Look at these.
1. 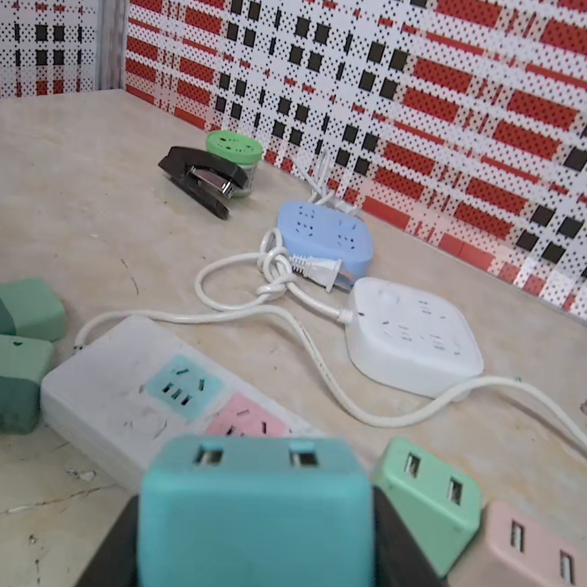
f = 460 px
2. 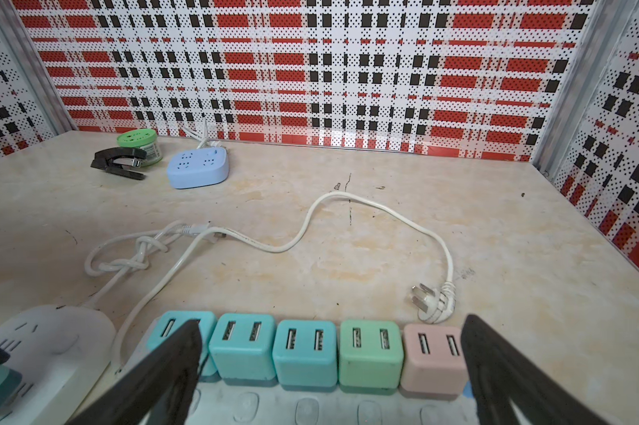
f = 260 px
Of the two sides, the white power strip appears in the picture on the left.
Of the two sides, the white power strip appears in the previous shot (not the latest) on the left.
